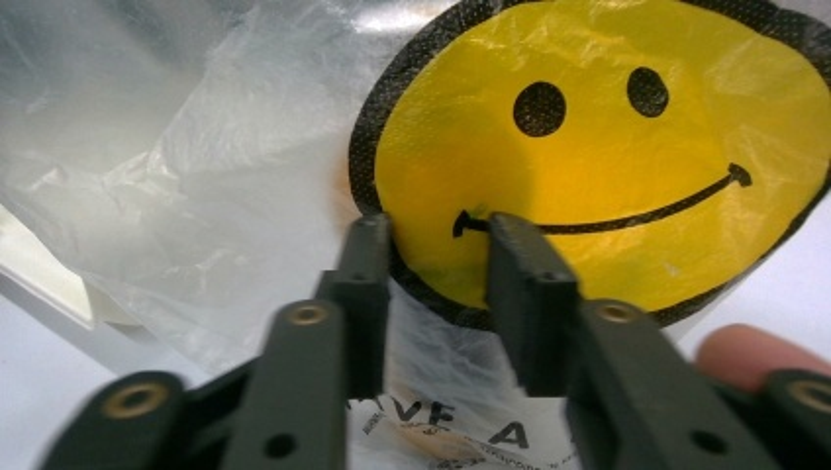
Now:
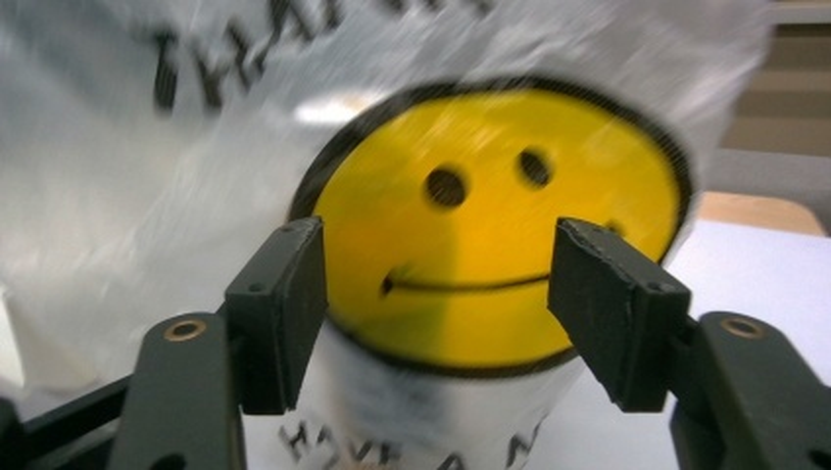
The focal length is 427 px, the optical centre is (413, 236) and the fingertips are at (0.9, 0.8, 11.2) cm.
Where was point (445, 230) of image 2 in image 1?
[530, 163]
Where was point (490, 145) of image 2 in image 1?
[596, 63]
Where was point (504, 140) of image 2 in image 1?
[614, 56]
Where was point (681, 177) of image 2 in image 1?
out of view
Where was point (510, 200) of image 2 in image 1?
[612, 130]
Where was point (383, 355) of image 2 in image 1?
[441, 309]
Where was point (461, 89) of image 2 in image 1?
out of view
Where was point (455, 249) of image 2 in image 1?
[540, 186]
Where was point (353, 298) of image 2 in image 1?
[414, 243]
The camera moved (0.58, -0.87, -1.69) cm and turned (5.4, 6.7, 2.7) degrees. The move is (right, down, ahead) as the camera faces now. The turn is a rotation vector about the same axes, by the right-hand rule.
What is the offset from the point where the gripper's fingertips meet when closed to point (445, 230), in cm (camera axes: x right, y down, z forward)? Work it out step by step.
Same point in image 1: (530, 163)
Lens distortion: small
Without the rotation = (530, 163) rotated by (-5.4, -6.7, -2.7) degrees = (474, 201)
Disparity in x = 474 - 445 = 29 px
Pixels from centre = 474 - 413 = 61 px
Depth = (focal length · move right - pixels from centre · move ahead) / disparity = (427 · 0.58 - 61 · (-1.69)) / 29 = (247.66 - (-103.09)) / 29 = 350.75 / 29 = 12.1 cm
Right of the camera = (x - centre x) · depth / focal length = (445 - 413) · 12.1 / 427 = 0.9 cm
Down from the camera = (y - centre y) · depth / focal length = (230 - 236) · 12.1 / 427 = -0.2 cm
From the fingertips = (right, down, depth) - fingertips = (0.9, -0.2, 12.1) - (0.9, 0.8, 11.2) = (0.0, -1.0, 0.9) cm
Between the fingers? maybe
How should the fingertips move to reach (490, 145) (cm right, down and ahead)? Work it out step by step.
Same point in image 1: (596, 63)
Lens distortion: small
Without the rotation = (596, 63) rotated by (-5.4, -6.7, -2.7) degrees = (528, 107)
Disparity in x = 528 - 490 = 38 px
Pixels from centre = 528 - 413 = 115 px
Depth = (focal length · move right - pixels from centre · move ahead) / disparity = (427 · 0.58 - 115 · (-1.69)) / 38 = (247.66 - (-194.35)) / 38 = 442.01 / 38 = 11.6 cm
Right of the camera = (x - centre x) · depth / focal length = (490 - 413) · 11.6 / 427 = 2.1 cm
Down from the camera = (y - centre y) · depth / focal length = (145 - 236) · 11.6 / 427 = -2.5 cm
From the fingertips = (right, down, depth) - fingertips = (2.1, -2.5, 11.6) - (0.9, 0.8, 11.2) = (1.2, -3.3, 0.4) cm
Between the fingers? no
